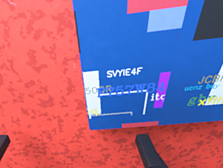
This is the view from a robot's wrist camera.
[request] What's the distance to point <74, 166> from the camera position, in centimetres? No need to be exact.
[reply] 16 cm
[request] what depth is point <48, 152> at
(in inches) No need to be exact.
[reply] 5 in
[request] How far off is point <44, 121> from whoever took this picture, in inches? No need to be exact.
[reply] 5 in
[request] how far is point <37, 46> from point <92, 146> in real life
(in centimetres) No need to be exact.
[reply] 11 cm
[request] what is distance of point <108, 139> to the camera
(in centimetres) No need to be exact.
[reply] 14 cm
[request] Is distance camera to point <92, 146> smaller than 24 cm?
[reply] yes
